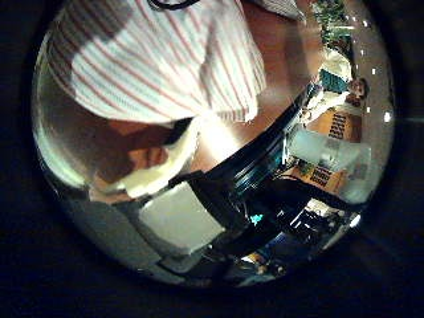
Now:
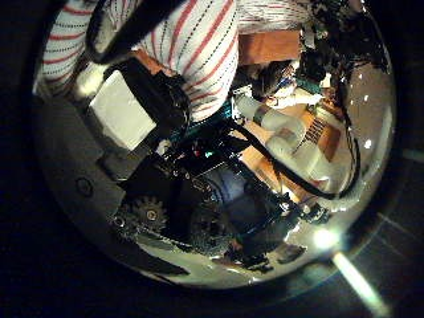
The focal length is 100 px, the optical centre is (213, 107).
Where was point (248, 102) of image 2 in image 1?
[308, 140]
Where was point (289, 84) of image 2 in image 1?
[318, 89]
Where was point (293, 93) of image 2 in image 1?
[323, 98]
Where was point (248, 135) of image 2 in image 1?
[320, 193]
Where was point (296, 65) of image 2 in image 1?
[318, 66]
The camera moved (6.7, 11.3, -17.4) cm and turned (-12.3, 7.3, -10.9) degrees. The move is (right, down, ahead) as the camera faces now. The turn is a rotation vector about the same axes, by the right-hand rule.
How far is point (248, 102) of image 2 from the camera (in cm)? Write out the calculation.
Match in image 1: (308, 140)
Lens distortion: too large to triangulate
Estimated depth ≈ 43.2 cm
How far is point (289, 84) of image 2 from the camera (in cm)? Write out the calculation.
Match in image 1: (318, 89)
Lens distortion: too large to triangulate
Estimated depth ≈ 81.2 cm
